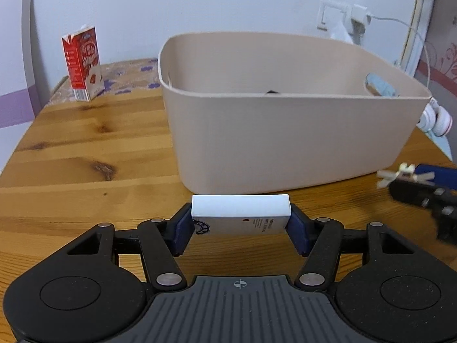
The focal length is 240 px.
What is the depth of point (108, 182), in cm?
23.8
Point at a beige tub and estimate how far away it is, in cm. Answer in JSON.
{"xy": [290, 139], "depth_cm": 18.3}
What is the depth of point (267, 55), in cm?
33.5
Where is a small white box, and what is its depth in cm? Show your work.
Location: (240, 206)
Endpoints: (191, 215), (291, 214)
Span in the image = √((291 − 191)² + (215 − 214)²) = 100 px
Actual span ≈ 5.6 cm
Depth = focal length × actual span / span in the image = 240 × 5.6 / 100 = 13.4 cm
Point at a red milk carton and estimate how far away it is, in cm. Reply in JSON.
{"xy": [84, 64], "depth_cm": 33.5}
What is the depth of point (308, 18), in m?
0.58
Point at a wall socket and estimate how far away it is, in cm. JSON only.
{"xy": [338, 17], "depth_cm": 58.0}
